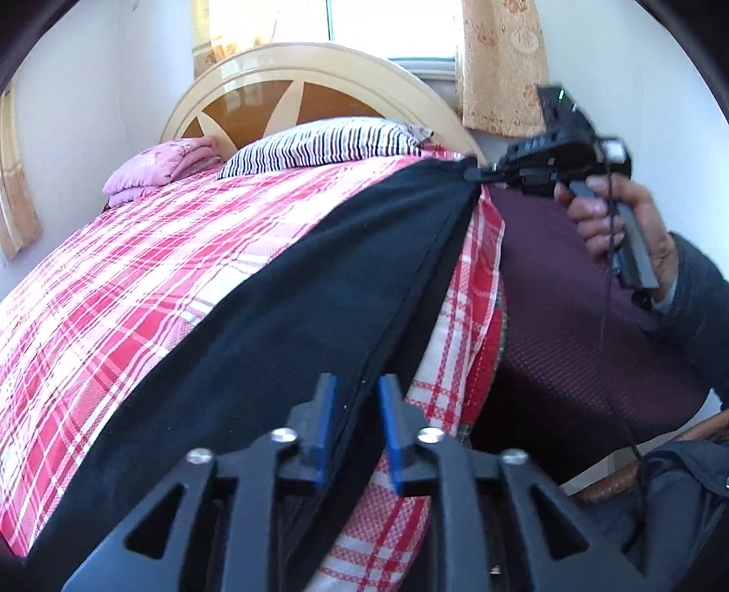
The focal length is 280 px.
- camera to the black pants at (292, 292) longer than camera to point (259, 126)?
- no
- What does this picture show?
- A black garment is stretched out over a plaid-covered bed while a hand on the right holds a gripper device at its far end.
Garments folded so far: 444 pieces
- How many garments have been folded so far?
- So far, 444 pieces have been folded.
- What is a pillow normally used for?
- A pillow is normally used to support the head while resting or sleeping.
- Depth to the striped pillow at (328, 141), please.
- It's 625mm away.
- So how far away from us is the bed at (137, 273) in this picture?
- That's 315mm.
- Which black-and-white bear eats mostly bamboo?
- The giant panda
